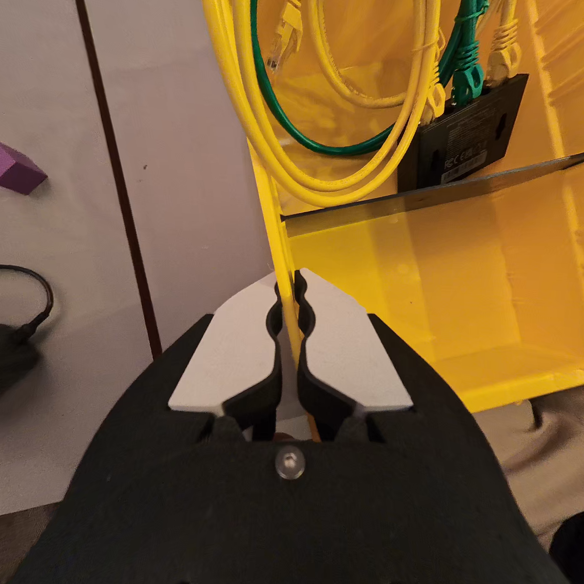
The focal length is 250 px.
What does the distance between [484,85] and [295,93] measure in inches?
5.18

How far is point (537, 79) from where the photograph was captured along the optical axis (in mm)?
164

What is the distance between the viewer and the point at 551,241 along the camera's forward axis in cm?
17.8

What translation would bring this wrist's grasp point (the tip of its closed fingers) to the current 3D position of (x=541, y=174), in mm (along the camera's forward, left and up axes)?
(23, -168, 69)

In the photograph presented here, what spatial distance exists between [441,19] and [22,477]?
1.608 ft

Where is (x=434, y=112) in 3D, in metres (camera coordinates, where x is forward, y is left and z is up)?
(0.149, -0.087, 0.109)

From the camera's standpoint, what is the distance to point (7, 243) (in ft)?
0.684

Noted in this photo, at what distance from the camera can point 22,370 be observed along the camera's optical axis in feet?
0.655

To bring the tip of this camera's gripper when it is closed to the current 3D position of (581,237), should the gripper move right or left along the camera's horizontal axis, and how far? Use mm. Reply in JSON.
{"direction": "right", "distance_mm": 191}

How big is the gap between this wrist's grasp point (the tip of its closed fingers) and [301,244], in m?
0.067

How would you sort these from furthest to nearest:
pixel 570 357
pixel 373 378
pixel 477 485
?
1. pixel 570 357
2. pixel 373 378
3. pixel 477 485

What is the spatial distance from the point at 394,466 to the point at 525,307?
0.233 metres

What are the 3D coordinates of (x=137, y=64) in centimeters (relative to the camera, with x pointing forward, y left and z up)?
(20.1, 12.7, 18.7)

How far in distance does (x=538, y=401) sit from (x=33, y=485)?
0.529 m

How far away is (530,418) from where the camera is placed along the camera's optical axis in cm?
26.0

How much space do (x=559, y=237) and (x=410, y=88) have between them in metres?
0.148

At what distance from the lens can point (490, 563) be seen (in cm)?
3.8

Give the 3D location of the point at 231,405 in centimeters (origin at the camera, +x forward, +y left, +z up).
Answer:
(6.4, 1.6, -3.0)

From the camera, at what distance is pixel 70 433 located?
212 millimetres

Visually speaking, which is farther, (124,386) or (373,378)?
(124,386)

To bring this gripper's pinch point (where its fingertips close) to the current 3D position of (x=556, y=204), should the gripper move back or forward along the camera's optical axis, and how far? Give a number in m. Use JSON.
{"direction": "forward", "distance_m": 0.028}

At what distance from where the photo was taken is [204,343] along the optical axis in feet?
0.266

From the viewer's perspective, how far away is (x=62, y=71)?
0.207 meters

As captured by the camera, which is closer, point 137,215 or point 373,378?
point 373,378

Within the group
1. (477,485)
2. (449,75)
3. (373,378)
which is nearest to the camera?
(477,485)

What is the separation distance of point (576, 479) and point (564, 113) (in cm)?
30.1

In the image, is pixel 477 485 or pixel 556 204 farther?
pixel 556 204
